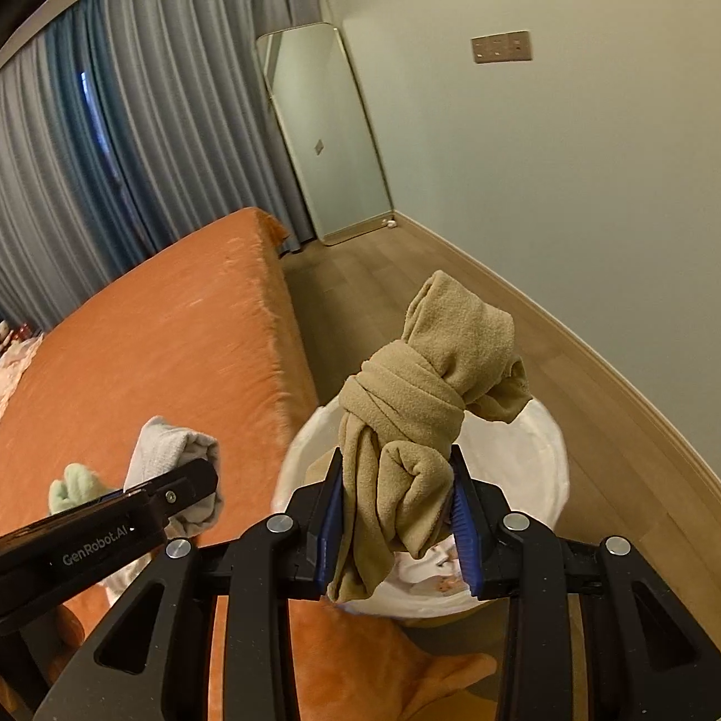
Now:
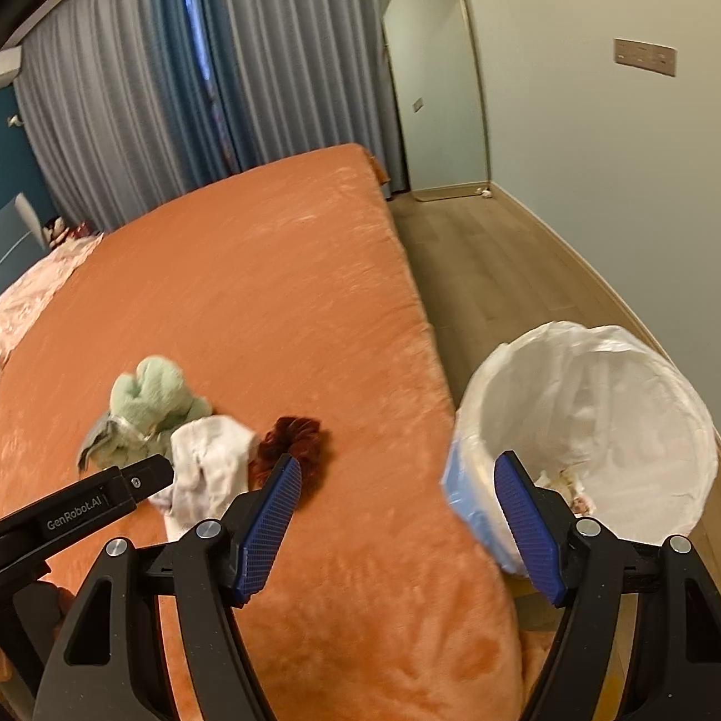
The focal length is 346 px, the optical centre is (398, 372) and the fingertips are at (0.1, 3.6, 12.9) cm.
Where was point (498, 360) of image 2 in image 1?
[314, 424]
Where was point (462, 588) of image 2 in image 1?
[300, 629]
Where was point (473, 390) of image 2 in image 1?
[290, 456]
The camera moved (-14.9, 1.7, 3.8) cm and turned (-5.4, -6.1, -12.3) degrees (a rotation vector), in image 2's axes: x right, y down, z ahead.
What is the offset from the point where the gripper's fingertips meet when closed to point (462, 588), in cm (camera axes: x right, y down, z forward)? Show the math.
In image 1: (300, 629)
Lens distortion: too large to triangulate
Depth by eye ≈ 22.0 cm
Right of the camera ≈ 4.8 cm
Down from the camera ≈ 16.2 cm
Offset = (right, down, depth) - fingertips = (4.8, 16.2, 22.0) - (0.1, 3.6, 12.9) = (4.7, 12.6, 9.1) cm
Is that point where the fingertips would close? no
